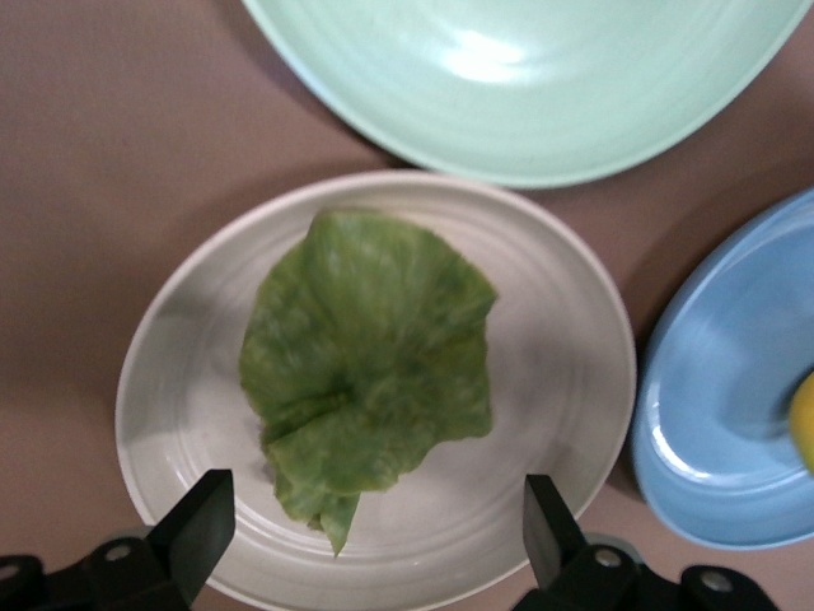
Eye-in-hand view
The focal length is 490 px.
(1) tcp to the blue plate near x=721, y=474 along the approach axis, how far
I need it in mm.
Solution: 96 millimeters from the fingertips.
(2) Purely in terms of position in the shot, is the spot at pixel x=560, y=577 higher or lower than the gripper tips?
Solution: In the shot, the spot at pixel x=560, y=577 appears lower than the gripper tips.
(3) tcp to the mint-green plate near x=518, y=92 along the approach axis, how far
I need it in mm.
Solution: 15 millimeters from the fingertips.
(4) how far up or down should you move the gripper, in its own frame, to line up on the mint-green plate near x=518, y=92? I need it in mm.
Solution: The gripper's vertical error to the mint-green plate near x=518, y=92, expressed in its own frame, is 136 millimeters up.
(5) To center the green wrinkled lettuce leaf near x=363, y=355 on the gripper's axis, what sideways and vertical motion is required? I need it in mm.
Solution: It's 6 millimeters left and 47 millimeters up in the gripper's frame.
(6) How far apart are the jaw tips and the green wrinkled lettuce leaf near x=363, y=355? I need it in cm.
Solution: Around 4.8 centimeters, I'd say.
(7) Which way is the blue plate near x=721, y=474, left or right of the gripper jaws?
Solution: Right, that's it.
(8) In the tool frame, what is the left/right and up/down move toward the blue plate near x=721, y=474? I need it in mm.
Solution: The in-plane displacement from the gripper axis to the blue plate near x=721, y=474 amounts to 177 millimeters right and 34 millimeters down.
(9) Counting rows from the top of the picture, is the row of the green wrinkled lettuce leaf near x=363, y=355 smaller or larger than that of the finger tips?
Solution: The row number is smaller for the green wrinkled lettuce leaf near x=363, y=355.
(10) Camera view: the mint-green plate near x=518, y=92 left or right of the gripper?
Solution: Right, no doubt.
